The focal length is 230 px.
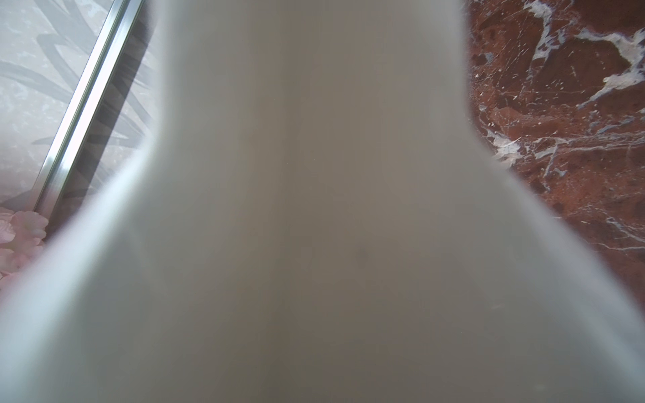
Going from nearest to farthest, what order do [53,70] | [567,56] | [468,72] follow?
[567,56] < [468,72] < [53,70]

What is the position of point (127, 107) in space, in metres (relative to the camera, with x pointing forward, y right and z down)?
(0.425, -0.365, -0.163)

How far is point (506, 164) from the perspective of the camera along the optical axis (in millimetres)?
250

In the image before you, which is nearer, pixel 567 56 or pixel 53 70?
pixel 567 56

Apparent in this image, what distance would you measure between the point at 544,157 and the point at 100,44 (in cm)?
63.5

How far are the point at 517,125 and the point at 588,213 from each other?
107 millimetres

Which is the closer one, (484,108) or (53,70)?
(484,108)

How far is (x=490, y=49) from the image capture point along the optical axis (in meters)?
0.301

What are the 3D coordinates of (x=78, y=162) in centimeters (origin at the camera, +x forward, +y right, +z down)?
(39.5, -42.7, -6.1)

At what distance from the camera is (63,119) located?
356 millimetres

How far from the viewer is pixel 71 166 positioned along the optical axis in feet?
1.206

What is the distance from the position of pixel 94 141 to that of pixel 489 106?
2.060ft

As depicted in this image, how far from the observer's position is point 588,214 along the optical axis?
19.6 centimetres

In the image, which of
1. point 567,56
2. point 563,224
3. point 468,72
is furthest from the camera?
point 468,72

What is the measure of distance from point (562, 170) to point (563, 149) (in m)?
0.021

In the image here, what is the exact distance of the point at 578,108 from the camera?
220mm

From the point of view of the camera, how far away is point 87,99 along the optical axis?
1.208 feet

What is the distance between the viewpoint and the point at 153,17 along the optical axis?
0.427 m

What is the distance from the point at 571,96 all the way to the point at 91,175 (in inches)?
27.25

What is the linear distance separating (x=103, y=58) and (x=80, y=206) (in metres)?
0.242

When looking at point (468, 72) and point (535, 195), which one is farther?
point (468, 72)

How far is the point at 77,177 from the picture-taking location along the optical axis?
1.302ft

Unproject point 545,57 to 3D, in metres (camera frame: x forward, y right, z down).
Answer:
(0.252, 0.250, -0.149)
